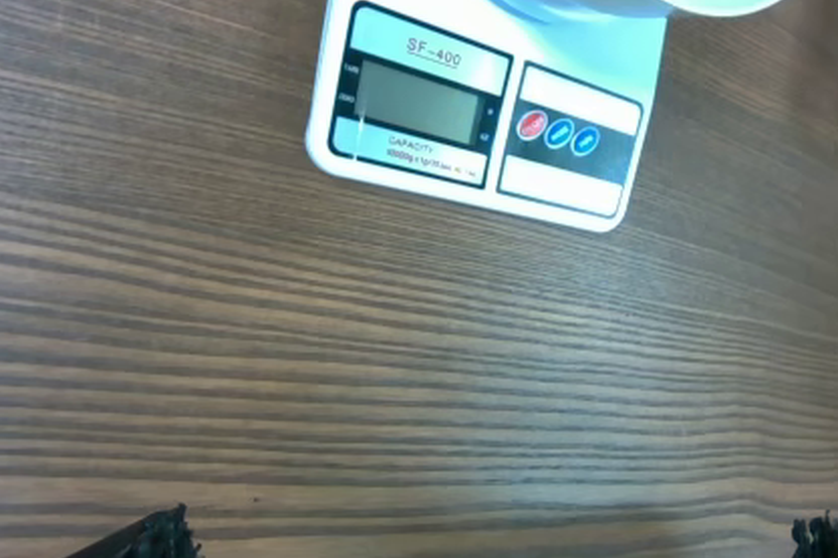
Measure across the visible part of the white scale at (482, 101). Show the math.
Physical size ≈ 7.9 cm
Edges: (458, 202), (499, 5)
Size in the image = sqrt((499 - 458)^2 + (202 - 5)^2) = 201 px
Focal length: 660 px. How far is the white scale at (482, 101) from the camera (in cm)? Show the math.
Distance from the camera = focal length * physical size / size in the image = 660 * 7.9 / 201 = 25.9 cm
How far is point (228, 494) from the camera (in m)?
0.258
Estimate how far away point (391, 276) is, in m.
0.278
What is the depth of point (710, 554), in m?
0.418
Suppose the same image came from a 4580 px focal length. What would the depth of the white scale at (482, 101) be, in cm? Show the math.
Distance from the camera = focal length * physical size / size in the image = 4580 * 7.9 / 201 = 180.0 cm
